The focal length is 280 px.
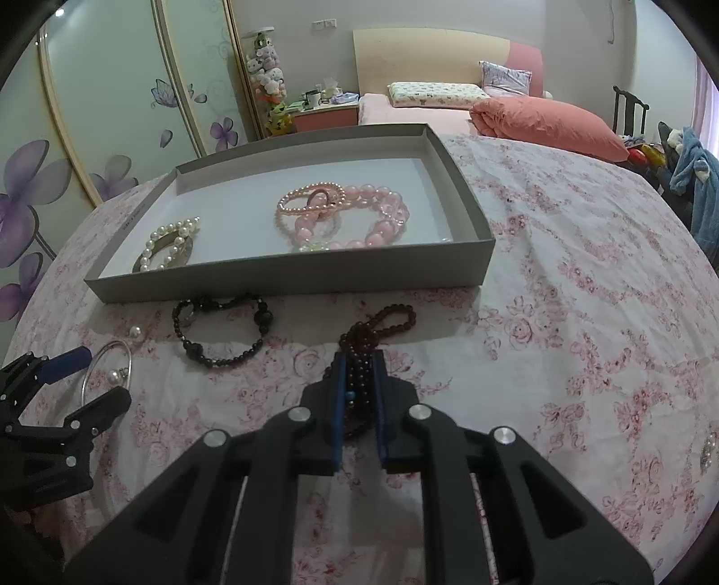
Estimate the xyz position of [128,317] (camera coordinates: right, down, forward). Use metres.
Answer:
(-0.190, 0.020, 0.170)

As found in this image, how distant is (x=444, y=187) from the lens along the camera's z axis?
0.687 ft

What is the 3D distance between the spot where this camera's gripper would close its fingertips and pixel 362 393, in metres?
0.020

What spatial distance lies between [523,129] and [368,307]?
1.104 m

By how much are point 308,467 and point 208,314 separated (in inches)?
5.29

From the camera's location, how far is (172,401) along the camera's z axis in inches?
4.90

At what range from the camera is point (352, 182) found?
0.799ft

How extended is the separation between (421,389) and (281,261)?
9.3cm

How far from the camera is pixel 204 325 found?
0.157 metres

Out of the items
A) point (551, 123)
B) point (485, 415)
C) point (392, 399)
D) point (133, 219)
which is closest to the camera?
point (392, 399)

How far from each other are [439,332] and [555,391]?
7.1 centimetres

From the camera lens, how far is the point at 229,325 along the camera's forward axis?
15.5cm

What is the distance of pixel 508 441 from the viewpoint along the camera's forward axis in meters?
0.062

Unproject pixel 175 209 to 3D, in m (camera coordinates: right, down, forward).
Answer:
(-0.221, -0.102, 0.270)

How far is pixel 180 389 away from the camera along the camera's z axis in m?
0.129

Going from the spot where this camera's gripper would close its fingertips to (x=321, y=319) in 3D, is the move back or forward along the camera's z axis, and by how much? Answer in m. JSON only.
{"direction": "forward", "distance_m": 0.022}

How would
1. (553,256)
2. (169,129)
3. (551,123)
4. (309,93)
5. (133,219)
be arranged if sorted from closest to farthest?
(553,256), (133,219), (551,123), (169,129), (309,93)

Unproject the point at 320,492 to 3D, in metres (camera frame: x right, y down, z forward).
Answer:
(-0.016, 0.084, 0.094)

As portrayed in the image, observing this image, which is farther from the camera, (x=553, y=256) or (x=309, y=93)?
(x=309, y=93)

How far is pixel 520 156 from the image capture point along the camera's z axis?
272 millimetres

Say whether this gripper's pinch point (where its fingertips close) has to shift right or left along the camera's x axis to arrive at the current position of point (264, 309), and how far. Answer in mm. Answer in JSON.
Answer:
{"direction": "left", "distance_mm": 55}

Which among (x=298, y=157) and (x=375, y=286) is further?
(x=298, y=157)

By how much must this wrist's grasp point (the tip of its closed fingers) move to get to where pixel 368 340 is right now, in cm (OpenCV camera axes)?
(0.4, -1.4, 0.4)

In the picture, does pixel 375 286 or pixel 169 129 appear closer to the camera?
pixel 375 286

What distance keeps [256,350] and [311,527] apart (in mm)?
96

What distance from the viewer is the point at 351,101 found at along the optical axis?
1.582 m

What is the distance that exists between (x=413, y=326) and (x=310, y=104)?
2044mm
